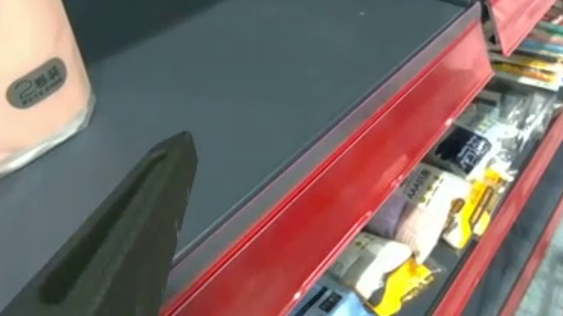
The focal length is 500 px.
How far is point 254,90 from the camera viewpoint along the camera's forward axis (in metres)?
0.252

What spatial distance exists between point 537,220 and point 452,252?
600 mm

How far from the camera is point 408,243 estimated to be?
62.0cm

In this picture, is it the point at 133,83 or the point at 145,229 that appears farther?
the point at 133,83

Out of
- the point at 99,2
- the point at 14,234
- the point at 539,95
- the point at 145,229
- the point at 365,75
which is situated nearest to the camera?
the point at 145,229

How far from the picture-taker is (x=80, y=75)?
9.36 inches

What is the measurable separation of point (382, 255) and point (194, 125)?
43.0 centimetres

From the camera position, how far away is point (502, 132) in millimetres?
685

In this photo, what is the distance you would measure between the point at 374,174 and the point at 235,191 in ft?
0.242

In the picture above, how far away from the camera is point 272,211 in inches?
7.75

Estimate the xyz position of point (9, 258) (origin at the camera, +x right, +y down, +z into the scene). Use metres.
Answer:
(-0.094, 0.036, 0.189)

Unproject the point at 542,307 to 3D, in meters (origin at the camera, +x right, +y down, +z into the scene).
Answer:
(0.604, 0.347, 1.069)

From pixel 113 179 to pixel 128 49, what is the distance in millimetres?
111

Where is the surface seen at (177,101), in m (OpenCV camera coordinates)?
(-0.048, -0.027, 0.252)

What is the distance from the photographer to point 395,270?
2.007ft

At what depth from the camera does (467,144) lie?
0.661 m

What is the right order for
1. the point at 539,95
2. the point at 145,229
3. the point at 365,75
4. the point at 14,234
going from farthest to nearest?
1. the point at 539,95
2. the point at 365,75
3. the point at 14,234
4. the point at 145,229

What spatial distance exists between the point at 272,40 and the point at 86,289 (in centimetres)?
22.3

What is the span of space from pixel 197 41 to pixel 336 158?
0.411 ft

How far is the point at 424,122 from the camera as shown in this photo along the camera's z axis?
26.4 centimetres

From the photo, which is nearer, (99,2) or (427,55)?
(427,55)

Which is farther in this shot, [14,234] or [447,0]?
[447,0]

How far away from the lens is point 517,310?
106.3 cm
